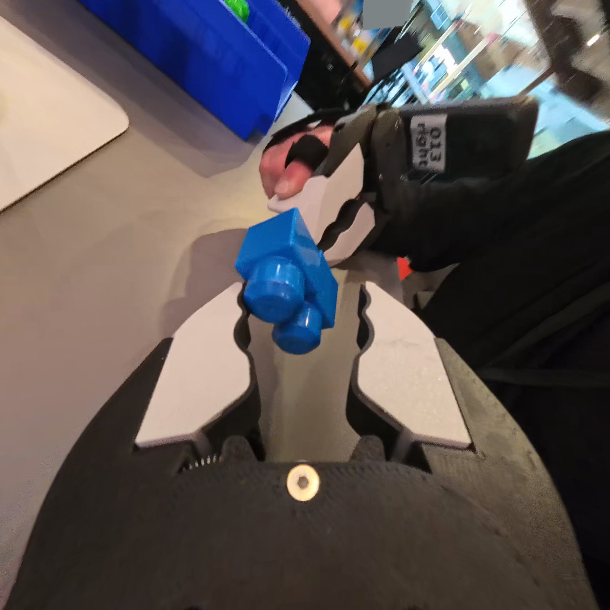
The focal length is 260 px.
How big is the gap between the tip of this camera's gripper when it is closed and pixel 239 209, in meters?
0.193

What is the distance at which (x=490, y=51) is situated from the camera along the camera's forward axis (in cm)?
449.4

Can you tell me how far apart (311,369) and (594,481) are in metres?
0.254

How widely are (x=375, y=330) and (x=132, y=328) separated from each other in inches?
6.45

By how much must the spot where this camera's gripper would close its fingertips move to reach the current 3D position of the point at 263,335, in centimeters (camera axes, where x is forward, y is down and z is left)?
(9.5, 3.8, 3.9)

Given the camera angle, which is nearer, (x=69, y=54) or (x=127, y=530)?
(x=127, y=530)

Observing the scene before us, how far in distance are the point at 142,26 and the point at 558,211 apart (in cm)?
49.7

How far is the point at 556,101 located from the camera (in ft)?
13.729

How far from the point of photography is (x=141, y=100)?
0.883 feet

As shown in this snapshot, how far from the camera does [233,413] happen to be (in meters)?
0.067

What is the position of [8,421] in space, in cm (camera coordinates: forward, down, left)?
(12.3, 5.6, 14.3)

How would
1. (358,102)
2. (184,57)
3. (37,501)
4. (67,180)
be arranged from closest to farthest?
(37,501) → (67,180) → (184,57) → (358,102)

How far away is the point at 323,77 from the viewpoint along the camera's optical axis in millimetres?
1615

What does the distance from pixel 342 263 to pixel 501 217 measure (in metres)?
0.217

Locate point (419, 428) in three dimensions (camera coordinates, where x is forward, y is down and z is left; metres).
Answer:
(0.062, 0.030, -0.028)

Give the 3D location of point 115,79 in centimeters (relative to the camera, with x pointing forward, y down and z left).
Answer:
(25.9, -22.9, 19.2)

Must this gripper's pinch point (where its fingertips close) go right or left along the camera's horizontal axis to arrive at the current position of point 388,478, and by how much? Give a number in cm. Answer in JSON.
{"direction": "right", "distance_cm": 1.6}

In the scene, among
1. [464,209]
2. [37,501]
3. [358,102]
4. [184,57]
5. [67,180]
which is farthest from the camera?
[358,102]

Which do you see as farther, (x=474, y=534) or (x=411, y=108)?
(x=411, y=108)

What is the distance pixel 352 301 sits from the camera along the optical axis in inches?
14.01

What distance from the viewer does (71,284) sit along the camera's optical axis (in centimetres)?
16.2

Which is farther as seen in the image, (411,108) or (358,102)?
(358,102)

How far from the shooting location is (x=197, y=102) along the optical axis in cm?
32.8

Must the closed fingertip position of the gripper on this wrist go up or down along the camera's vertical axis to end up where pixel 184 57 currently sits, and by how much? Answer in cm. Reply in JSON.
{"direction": "up", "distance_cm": 27.1}

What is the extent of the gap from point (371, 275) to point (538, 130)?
6.258 metres

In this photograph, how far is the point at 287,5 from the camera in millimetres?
1224
